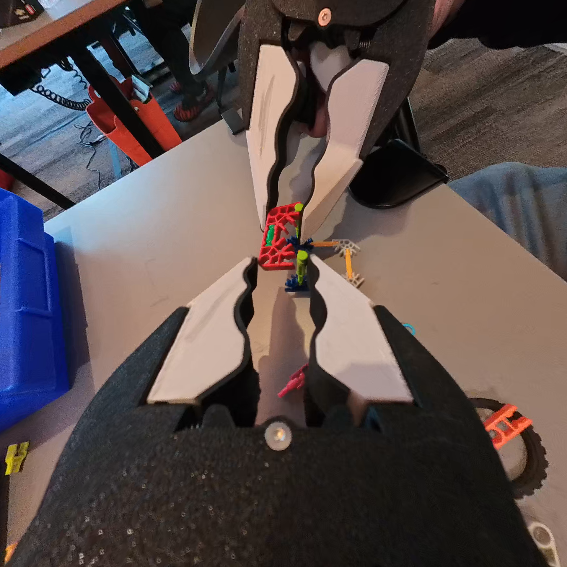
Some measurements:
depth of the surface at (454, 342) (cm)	15.3
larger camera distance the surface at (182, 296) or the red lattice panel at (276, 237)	surface at (182, 296)
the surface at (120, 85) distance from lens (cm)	136.3
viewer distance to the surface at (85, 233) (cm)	26.9
